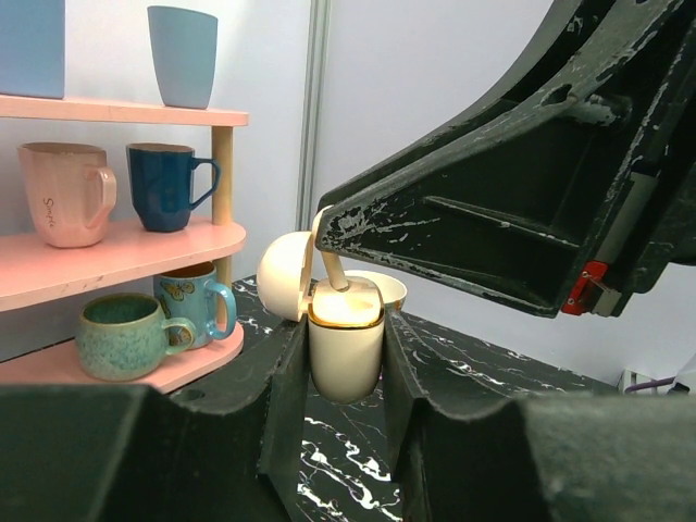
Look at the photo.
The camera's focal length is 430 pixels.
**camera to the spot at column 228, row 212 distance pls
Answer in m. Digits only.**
0.643

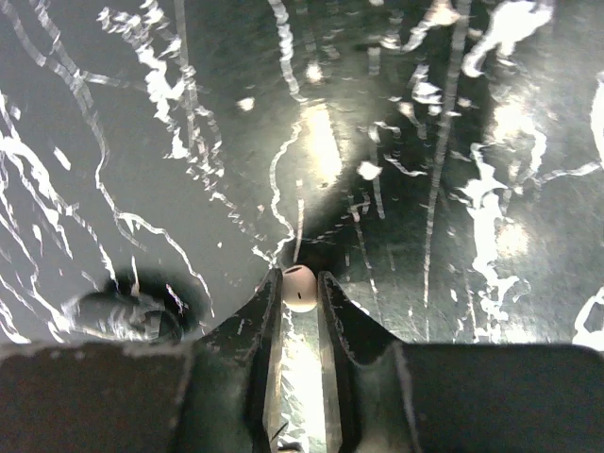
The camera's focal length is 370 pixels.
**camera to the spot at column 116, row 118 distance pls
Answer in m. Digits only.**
0.150

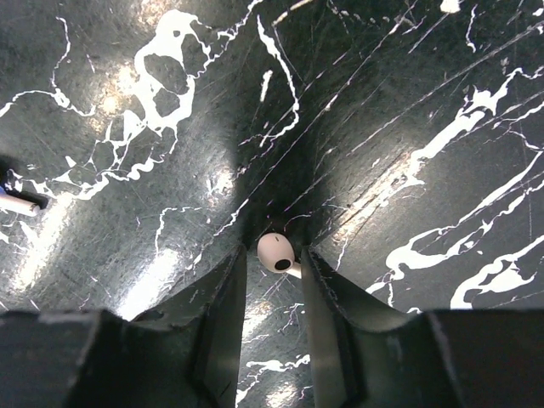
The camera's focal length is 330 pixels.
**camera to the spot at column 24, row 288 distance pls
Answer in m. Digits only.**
0.173

